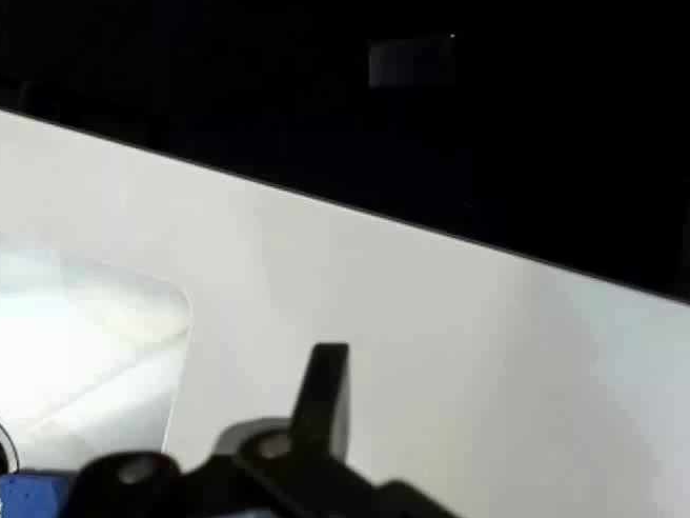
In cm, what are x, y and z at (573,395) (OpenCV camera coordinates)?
(13.9, 8.3, 45.6)

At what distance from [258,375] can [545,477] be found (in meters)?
0.197

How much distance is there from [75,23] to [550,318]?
4.086ft

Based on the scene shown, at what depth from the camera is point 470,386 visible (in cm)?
47.4

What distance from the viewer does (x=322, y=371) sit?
0.466 ft

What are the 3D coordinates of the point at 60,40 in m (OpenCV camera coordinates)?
(-0.507, -0.391, 1.459)

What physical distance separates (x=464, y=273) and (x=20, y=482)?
515 mm

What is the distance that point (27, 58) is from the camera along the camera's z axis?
148.0cm

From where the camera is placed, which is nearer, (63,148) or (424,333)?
(424,333)

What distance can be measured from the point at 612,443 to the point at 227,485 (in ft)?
1.282

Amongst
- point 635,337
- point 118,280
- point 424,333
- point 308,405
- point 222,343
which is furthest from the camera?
point 118,280

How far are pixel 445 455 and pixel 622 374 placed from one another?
121 millimetres

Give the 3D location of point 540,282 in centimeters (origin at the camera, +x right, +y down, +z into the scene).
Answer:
(11.8, 1.4, 45.8)

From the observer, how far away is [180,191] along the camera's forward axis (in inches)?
20.69

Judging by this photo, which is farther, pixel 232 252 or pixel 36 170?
pixel 36 170

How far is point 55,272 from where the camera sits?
29.66 inches

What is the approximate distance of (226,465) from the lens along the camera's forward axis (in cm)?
11.6

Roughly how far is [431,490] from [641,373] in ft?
0.494

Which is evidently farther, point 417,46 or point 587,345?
point 417,46

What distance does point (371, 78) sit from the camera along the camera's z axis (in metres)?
1.295

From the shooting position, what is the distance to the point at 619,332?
447 millimetres

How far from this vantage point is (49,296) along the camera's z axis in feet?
2.481

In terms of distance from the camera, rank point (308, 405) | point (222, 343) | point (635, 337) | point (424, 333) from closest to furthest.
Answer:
point (308, 405), point (635, 337), point (424, 333), point (222, 343)
